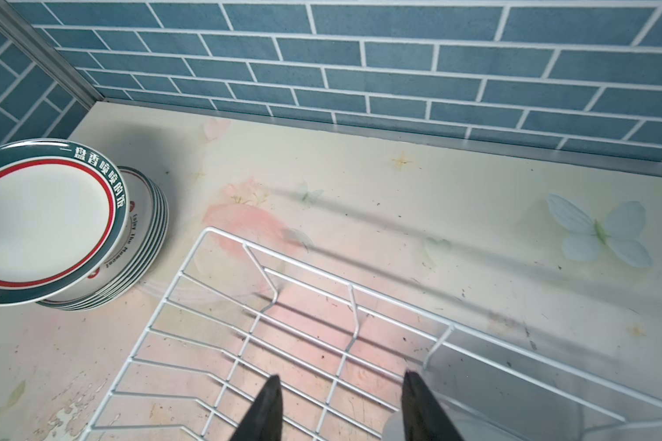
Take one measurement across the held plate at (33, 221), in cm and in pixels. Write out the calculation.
Physical span ≈ 19.2 cm
Edge pixels: (3, 145), (47, 297)
Span in the image = √((47 − 3)² + (297 − 145)²) = 158 px
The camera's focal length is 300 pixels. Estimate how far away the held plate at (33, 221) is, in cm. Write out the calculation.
Depth = focal length × physical span ÷ span in the image = 300 × 19.2 ÷ 158 = 36.5 cm
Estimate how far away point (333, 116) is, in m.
0.508
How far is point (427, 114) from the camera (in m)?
0.441
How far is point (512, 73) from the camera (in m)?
0.354
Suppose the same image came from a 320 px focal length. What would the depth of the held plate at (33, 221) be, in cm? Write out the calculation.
Depth = focal length × physical span ÷ span in the image = 320 × 19.2 ÷ 158 = 38.9 cm
